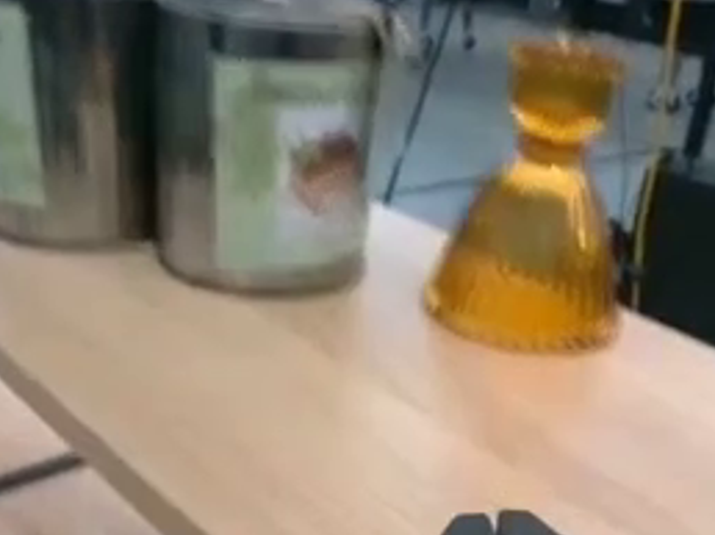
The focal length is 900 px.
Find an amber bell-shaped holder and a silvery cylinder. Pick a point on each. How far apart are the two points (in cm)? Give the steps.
Amber bell-shaped holder: pixel (519, 292), depth ~ 29.5 cm
Silvery cylinder: pixel (51, 18), depth ~ 28.5 cm
Offset in the image plane ~ 17.4 cm
Depth offset = 29.5 - 28.5 = 1.0 cm
Straight-line distance = sqrt(offset in the image plane**2 + depth offset**2) = sqrt(17.4**2 + 1.0**2) = 17.4 cm
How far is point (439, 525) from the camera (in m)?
0.21
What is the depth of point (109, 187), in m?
0.32
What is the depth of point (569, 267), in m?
0.29
